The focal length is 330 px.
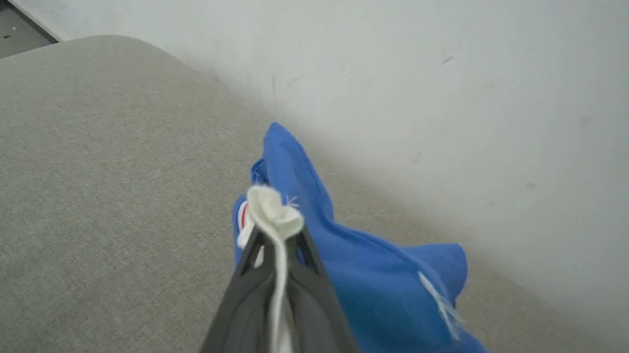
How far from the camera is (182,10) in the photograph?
0.628 meters

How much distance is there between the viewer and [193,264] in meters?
0.247

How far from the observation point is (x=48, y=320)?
0.195 metres

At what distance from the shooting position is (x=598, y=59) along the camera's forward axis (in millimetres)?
310

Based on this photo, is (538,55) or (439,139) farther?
(439,139)

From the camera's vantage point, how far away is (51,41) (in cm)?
116.1

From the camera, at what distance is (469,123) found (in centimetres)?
40.3

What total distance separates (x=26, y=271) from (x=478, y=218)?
48.9 centimetres

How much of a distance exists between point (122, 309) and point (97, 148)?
0.607 feet

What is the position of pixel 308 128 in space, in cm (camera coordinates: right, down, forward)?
(-1.2, -8.0, 56.4)

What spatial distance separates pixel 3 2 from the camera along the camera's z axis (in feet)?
4.170

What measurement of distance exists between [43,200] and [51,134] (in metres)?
0.097

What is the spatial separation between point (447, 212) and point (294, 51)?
32.4cm

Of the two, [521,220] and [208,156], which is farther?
[521,220]

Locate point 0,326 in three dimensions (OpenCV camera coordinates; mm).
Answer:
(-213, 101, 187)

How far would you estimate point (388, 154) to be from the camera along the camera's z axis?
0.490 m
